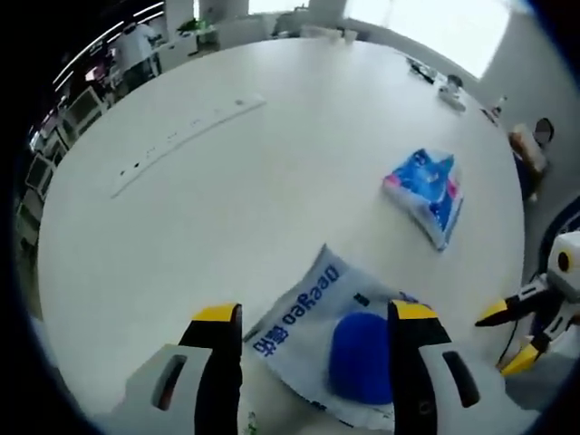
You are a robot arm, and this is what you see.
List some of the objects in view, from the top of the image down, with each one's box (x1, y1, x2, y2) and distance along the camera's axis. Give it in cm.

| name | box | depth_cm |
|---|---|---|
| white power strip | [111, 94, 266, 198] | 24.4 |
| white plastic packet | [383, 149, 463, 250] | 21.1 |
| white plastic packet | [244, 246, 417, 430] | 12.8 |

